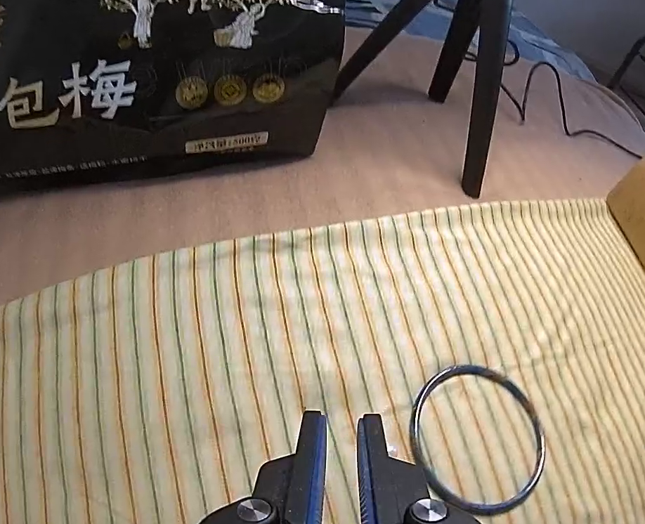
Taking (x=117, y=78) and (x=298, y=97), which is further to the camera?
(x=298, y=97)

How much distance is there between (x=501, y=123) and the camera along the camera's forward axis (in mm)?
353

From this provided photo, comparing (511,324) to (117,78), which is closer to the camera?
(117,78)

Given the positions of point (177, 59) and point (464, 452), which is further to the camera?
point (177, 59)

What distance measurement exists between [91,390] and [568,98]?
547mm

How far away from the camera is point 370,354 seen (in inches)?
7.39

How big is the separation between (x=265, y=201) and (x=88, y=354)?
0.123 m

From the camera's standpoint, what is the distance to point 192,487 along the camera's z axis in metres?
0.140

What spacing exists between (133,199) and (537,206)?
25.9cm

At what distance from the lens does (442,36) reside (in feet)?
1.595

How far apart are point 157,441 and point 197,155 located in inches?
6.01

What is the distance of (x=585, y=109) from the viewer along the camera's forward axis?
0.440 meters

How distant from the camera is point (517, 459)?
0.552ft

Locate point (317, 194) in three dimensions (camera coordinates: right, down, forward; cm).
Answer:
(-0.3, -3.8, 24.6)

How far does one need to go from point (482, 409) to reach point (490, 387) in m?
0.014

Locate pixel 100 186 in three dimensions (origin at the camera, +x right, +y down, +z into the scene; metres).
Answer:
(-0.124, -0.045, 0.219)

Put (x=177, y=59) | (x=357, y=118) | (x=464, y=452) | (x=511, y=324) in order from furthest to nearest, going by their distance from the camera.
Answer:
(x=357, y=118), (x=511, y=324), (x=177, y=59), (x=464, y=452)

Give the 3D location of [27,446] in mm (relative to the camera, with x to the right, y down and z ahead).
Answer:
(-119, 68, 131)

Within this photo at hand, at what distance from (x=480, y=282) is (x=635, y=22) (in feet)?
7.356

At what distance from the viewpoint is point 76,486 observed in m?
0.129

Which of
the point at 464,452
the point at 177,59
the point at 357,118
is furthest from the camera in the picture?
the point at 357,118

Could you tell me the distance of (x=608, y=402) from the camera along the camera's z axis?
0.197 metres

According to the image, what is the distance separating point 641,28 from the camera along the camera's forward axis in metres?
1.478
